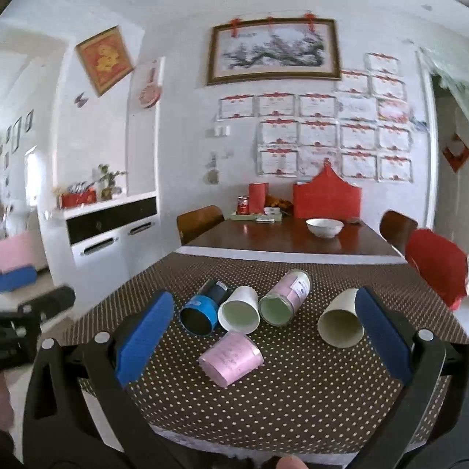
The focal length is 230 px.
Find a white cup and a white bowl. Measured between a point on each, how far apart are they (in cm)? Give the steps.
White cup: pixel (237, 313), depth ≈ 38.6 cm
White bowl: pixel (323, 228), depth ≈ 94.2 cm
Offset in the image plane ≈ 33.3 cm
Depth offset = 94.2 − 38.6 = 55.6 cm
Total distance = √(offset in the image plane² + depth offset²) = √(33.3² + 55.6²) = 64.8 cm
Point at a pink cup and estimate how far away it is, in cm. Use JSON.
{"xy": [233, 357], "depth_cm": 25.7}
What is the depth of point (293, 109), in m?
1.39
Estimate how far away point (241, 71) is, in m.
1.36
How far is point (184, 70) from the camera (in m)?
1.42
